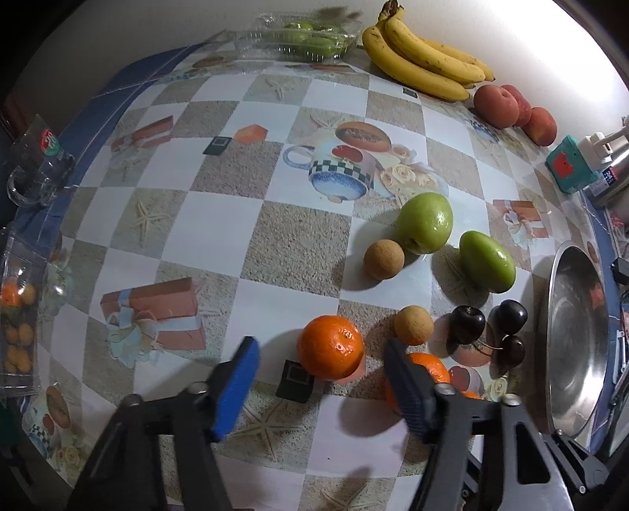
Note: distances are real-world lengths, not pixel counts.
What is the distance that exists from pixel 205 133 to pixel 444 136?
25.3 centimetres

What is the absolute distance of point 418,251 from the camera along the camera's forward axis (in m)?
0.151

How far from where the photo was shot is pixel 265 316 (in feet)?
0.487

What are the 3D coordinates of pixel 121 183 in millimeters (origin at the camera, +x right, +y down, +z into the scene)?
(-195, -92, 166)

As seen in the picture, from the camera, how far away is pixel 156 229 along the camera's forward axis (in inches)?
6.20

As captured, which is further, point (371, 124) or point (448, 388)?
point (371, 124)

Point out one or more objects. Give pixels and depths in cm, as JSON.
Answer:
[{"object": "checkered printed oilcloth", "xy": [204, 251], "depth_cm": 15.6}]

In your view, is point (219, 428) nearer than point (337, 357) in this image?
Yes

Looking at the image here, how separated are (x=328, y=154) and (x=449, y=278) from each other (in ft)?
0.463

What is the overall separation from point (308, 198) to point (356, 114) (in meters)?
0.121

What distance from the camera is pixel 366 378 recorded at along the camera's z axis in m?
0.143

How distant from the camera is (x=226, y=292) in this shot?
0.150 m

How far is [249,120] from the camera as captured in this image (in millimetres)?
192

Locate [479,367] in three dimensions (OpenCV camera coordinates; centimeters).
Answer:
(12.6, 7.1, 15.0)

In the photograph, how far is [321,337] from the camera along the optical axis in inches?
4.69

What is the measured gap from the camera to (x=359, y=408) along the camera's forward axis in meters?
0.136

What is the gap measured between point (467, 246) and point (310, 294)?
0.119m

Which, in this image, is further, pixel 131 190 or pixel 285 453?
pixel 131 190
